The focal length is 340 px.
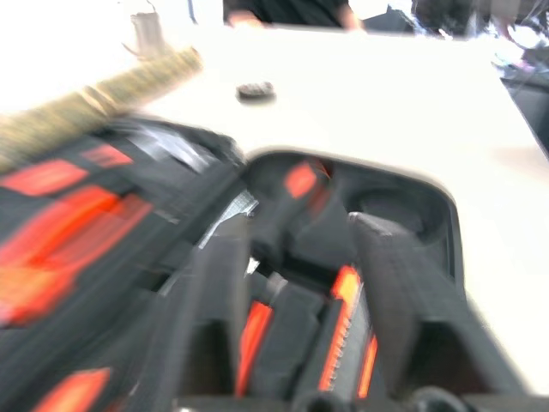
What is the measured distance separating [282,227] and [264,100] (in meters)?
0.26

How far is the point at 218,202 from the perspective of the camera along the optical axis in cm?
20.1

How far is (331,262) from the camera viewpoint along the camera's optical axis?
171 millimetres

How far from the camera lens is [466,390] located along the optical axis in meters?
0.07

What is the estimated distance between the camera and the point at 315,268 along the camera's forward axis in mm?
172

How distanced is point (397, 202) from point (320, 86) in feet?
0.92

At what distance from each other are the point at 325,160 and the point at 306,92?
0.22 meters

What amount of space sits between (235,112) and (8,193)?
0.23 metres

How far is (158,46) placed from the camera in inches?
22.26

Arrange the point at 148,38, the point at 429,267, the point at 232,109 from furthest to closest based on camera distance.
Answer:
the point at 148,38 → the point at 232,109 → the point at 429,267

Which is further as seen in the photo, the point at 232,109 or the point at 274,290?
the point at 232,109

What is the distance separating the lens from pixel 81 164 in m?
0.23

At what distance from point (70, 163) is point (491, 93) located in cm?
47.2

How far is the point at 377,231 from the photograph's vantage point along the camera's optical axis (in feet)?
0.30

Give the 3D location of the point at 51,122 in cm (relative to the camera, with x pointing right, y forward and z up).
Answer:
(-20.6, 30.9, 7.8)

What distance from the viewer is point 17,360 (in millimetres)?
121

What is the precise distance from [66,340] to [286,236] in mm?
107

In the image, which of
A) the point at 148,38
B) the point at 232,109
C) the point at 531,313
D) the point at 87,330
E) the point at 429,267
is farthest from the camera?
the point at 148,38

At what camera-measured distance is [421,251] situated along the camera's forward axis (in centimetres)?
7.8

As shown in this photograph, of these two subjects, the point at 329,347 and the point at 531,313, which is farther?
the point at 531,313

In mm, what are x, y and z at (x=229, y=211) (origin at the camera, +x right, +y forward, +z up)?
(-27, 202, -3)

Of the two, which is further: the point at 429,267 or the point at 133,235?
the point at 133,235

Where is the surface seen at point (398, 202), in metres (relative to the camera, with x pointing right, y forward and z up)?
(0.077, 0.213, 0.003)
